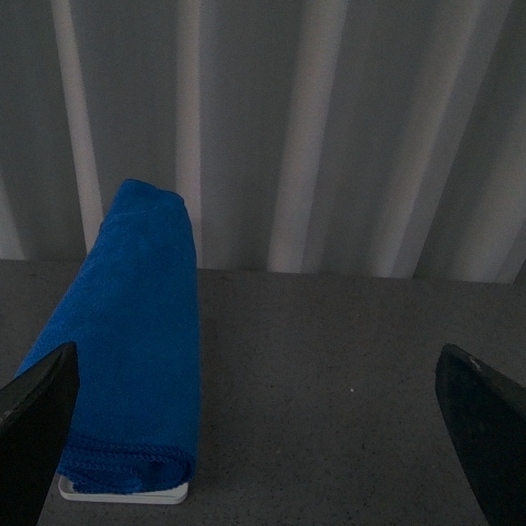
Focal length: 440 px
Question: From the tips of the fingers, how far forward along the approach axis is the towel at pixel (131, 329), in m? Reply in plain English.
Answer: 0.188 m along the approach axis.

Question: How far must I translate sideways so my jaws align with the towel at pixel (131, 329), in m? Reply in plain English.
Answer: I'd say 0.070 m to the left.

